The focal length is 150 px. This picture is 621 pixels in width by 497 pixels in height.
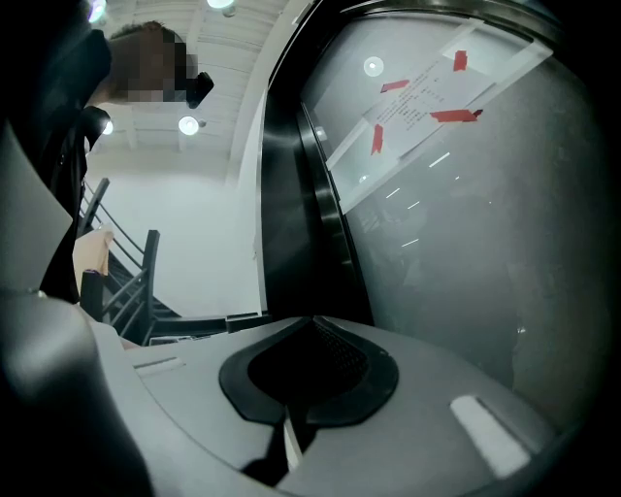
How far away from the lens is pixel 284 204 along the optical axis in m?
0.467

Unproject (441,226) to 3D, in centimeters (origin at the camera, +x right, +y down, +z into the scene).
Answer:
(24.1, -3.5, 21.7)

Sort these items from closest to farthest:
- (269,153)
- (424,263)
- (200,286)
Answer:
(424,263)
(269,153)
(200,286)

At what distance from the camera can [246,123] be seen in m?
2.974

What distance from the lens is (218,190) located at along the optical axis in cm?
349.7

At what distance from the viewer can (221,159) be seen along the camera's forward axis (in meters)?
3.870

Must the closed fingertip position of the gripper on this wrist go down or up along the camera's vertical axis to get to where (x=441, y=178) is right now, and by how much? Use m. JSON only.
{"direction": "up", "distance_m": 0.182}

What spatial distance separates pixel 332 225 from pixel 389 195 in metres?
0.199

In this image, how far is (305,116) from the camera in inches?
26.69

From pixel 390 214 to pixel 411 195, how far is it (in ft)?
0.209

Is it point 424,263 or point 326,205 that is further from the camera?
point 326,205

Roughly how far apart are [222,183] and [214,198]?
0.563 m

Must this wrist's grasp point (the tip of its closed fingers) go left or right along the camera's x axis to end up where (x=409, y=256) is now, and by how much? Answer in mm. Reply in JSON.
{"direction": "right", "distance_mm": 215}

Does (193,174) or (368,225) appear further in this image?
(193,174)

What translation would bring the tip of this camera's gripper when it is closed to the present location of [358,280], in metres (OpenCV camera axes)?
(0.134, 0.039, 0.267)

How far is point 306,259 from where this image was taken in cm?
42.4

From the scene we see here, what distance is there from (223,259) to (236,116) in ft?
13.181

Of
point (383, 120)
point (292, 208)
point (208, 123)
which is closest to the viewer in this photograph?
point (383, 120)

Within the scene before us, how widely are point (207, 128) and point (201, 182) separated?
1.754 m

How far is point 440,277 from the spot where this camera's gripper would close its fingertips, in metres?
0.270

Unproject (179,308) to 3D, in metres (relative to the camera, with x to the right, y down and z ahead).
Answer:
(-2.666, 1.279, 2.260)

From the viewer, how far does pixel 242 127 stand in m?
3.059

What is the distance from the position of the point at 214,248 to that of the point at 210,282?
79.5cm

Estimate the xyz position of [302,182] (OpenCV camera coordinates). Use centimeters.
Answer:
(-3.4, -24.6, 54.8)

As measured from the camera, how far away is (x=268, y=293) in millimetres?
337

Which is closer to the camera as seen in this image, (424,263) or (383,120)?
(424,263)

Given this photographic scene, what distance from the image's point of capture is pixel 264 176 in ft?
1.545
